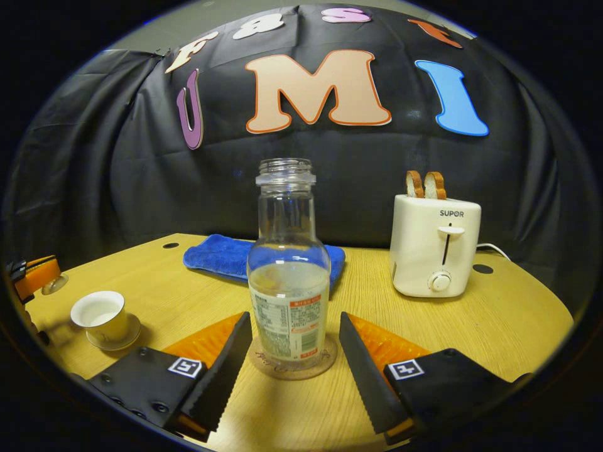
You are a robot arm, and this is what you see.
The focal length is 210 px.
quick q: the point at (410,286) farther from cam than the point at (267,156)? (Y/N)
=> N
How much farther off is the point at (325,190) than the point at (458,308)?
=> 0.280m
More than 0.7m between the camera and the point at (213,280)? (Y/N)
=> N
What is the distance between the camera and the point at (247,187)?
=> 0.551m
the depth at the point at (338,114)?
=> 0.406m
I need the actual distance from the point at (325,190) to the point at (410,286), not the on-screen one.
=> 0.322m
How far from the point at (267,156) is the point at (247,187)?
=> 0.116m
